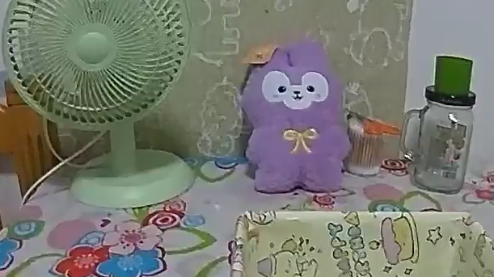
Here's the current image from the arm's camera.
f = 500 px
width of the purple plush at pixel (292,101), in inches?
Roughly 5.0 inches.
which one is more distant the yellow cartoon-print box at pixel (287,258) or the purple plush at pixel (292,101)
The purple plush.
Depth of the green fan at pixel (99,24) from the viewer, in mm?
Roughly 475 millimeters.
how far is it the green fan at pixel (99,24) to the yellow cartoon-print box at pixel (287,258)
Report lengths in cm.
Roughly 30.8 centimeters.
